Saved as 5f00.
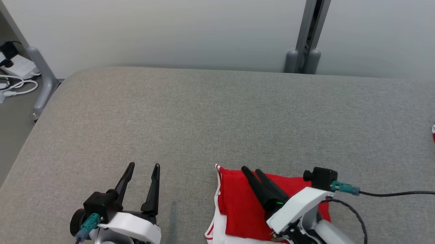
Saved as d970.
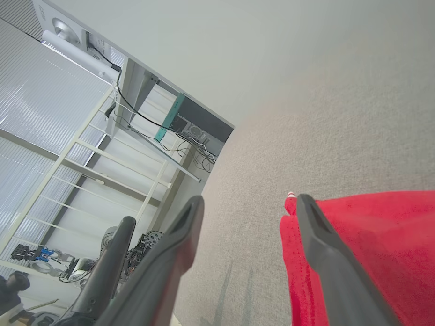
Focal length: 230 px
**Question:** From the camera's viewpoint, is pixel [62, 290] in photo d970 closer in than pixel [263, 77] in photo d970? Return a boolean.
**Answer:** false

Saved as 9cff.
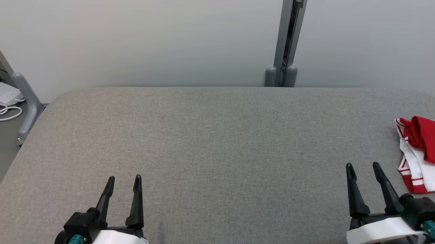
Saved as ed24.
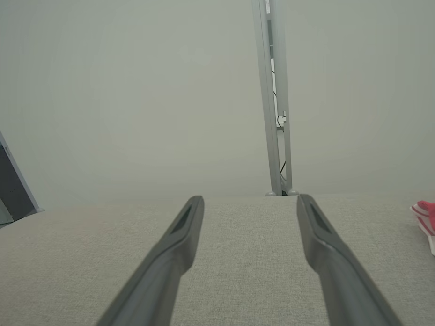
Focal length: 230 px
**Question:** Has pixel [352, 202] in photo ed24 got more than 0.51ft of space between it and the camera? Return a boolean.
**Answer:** true

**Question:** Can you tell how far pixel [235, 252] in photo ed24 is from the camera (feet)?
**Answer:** 1.0ft

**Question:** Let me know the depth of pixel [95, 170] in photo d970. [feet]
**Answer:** 7.2ft

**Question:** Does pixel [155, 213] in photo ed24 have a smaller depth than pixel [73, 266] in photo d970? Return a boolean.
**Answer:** true

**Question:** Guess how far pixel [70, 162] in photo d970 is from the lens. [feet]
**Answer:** 6.9ft

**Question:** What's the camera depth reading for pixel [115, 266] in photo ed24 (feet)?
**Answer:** 1.1ft

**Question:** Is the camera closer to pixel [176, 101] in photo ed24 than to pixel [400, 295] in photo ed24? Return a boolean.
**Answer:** false

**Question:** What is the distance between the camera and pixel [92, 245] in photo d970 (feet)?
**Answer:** 6.9ft

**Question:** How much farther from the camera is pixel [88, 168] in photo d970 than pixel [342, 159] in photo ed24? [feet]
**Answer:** 4.9ft

